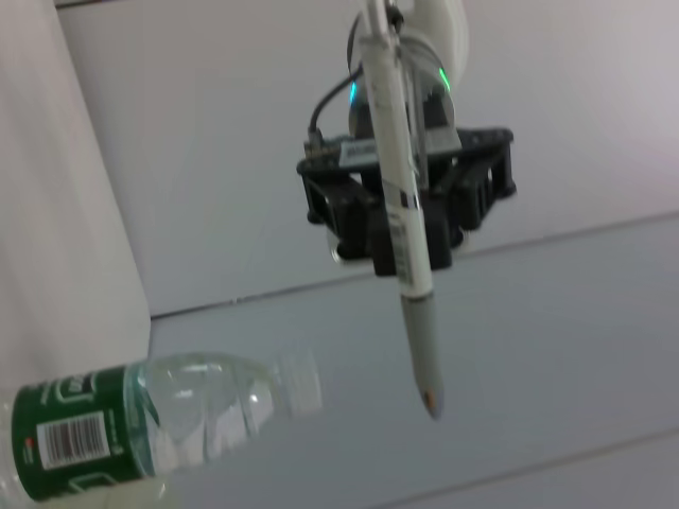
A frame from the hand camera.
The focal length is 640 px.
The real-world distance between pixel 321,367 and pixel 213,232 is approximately 250 mm.
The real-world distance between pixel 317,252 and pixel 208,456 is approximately 593 mm.
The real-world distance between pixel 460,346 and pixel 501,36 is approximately 405 mm.
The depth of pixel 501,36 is 841 mm.
